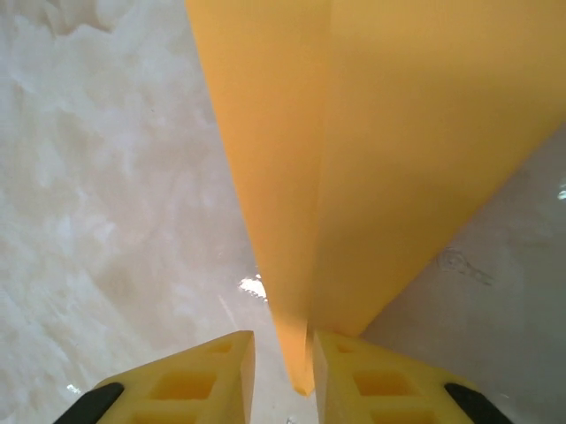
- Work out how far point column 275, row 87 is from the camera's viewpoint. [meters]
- 0.095 m
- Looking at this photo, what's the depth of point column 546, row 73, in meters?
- 0.069 m
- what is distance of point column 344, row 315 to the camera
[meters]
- 0.097 m
